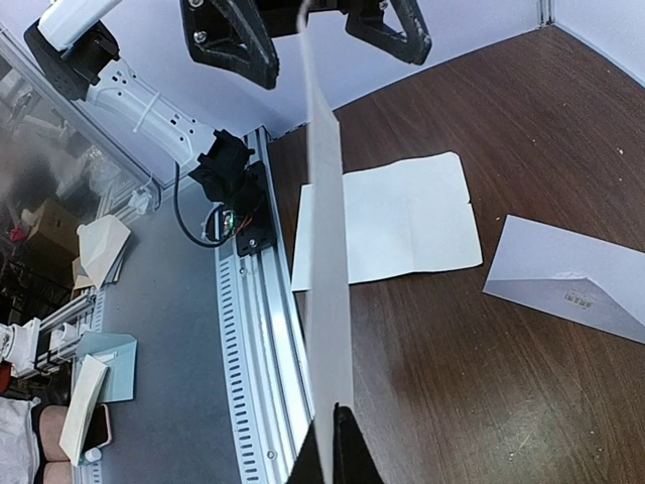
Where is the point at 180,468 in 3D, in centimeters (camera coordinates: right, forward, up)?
(-21.1, 38.6, -32.9)

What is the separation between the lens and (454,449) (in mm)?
292

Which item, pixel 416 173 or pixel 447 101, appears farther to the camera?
pixel 447 101

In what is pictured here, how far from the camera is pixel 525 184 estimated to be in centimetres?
40.6

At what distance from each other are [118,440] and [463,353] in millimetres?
570

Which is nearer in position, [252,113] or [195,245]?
[195,245]

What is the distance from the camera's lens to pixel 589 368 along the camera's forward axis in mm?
271

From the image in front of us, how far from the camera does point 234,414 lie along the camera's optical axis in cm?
40.3

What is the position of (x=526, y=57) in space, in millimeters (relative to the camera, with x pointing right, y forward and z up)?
(384, 518, 350)

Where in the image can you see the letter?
(327,252)

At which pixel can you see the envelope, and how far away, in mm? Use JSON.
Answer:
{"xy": [568, 282], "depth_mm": 291}

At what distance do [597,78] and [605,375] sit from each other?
506 mm

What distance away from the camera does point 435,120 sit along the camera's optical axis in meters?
0.523

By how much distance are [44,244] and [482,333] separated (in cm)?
295.3

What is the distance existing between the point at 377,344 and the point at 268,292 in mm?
177

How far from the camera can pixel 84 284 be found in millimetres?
701

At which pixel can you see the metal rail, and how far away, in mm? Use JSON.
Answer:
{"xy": [256, 333], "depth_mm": 453}

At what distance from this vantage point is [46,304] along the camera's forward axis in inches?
84.51

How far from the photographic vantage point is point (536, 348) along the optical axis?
0.308 m

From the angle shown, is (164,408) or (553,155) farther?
(164,408)
